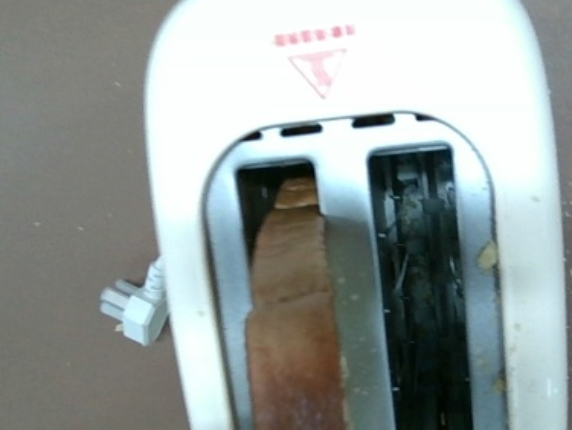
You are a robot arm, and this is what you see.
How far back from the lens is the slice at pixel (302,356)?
The depth is 11.7 cm.
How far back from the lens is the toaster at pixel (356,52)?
The depth is 17.2 cm.
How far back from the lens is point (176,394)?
The depth is 38.5 cm.
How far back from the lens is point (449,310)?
The depth is 18.5 cm.
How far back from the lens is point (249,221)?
The depth is 19.5 cm.
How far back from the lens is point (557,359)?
The depth is 17.5 cm.
